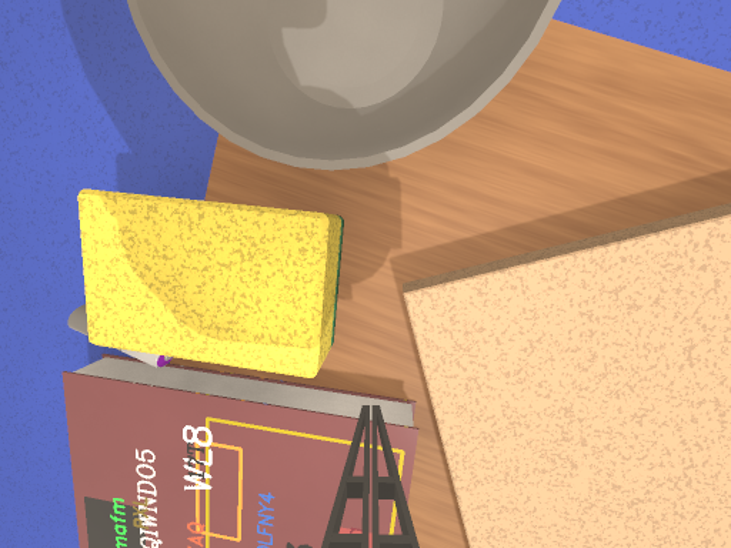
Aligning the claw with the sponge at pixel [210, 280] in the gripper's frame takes 6.2cm left and 3.4cm up.
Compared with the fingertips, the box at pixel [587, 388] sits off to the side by 8.6cm right.
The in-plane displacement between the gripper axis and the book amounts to 7.3cm left and 5.7cm down.
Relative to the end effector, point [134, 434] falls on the left.
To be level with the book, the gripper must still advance 2.3cm.
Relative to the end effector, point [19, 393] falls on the left.
